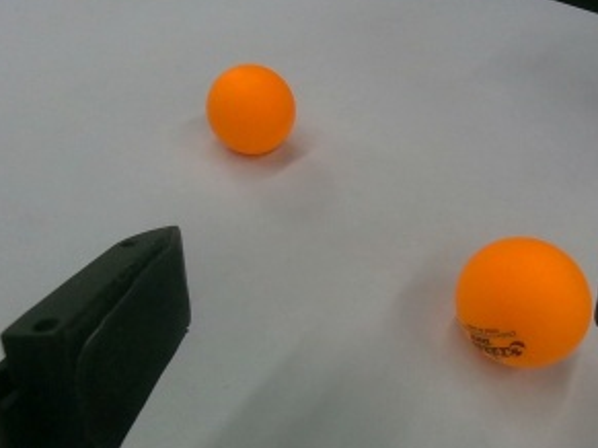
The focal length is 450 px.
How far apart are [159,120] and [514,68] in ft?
0.78

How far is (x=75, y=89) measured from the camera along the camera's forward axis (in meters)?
0.25

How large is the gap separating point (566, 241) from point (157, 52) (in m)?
0.25

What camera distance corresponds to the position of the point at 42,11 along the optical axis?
1.037 feet

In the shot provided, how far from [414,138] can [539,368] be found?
0.13 metres

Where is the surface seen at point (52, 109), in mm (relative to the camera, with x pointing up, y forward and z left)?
(57, 234, 122)

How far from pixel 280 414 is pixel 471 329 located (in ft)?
0.20

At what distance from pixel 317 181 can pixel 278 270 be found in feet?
0.17

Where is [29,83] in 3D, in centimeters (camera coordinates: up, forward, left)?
(7.5, 25.0, 14.2)

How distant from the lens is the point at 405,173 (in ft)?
0.69

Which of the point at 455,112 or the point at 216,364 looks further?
the point at 455,112

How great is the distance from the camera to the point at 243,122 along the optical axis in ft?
0.63

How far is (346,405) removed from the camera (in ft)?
0.43

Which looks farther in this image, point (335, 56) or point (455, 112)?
point (335, 56)

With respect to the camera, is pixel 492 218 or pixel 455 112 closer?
pixel 492 218

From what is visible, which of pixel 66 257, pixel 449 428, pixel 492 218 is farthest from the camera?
pixel 492 218

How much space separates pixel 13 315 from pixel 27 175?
7.2 centimetres

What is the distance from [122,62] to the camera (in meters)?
0.27

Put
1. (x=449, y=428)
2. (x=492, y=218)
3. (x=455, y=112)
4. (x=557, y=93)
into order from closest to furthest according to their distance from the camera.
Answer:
(x=449, y=428) → (x=492, y=218) → (x=455, y=112) → (x=557, y=93)

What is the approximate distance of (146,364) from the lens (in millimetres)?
77

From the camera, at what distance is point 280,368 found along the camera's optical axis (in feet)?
0.46

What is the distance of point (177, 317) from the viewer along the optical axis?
0.285 feet

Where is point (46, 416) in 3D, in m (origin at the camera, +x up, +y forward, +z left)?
(-0.025, 0.062, 0.033)
